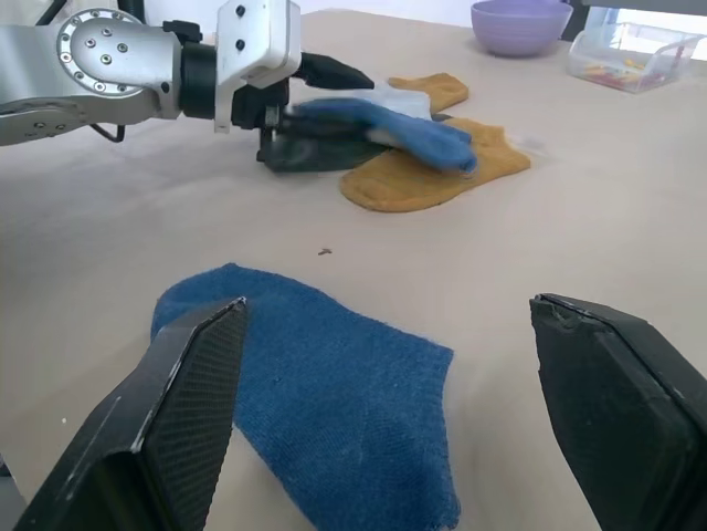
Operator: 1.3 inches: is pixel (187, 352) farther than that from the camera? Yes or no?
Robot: yes
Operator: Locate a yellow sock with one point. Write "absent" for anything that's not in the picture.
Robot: (409, 183)
